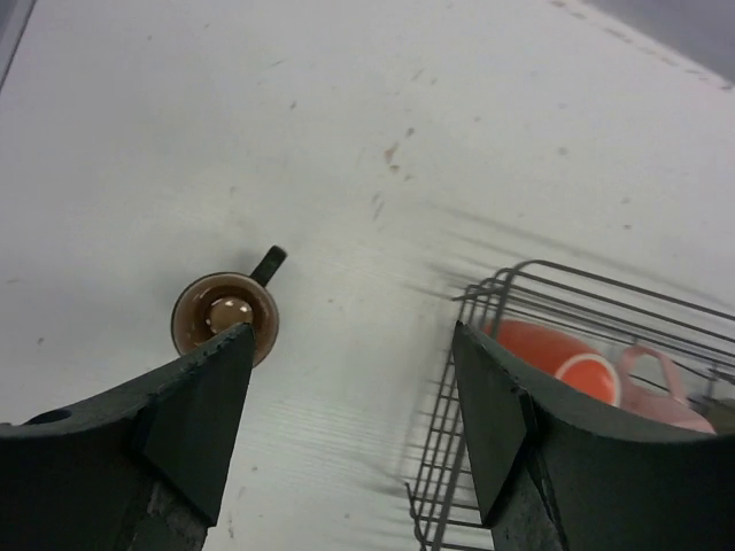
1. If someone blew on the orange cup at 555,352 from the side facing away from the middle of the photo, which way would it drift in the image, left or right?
left
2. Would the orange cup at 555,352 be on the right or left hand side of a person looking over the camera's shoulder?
right
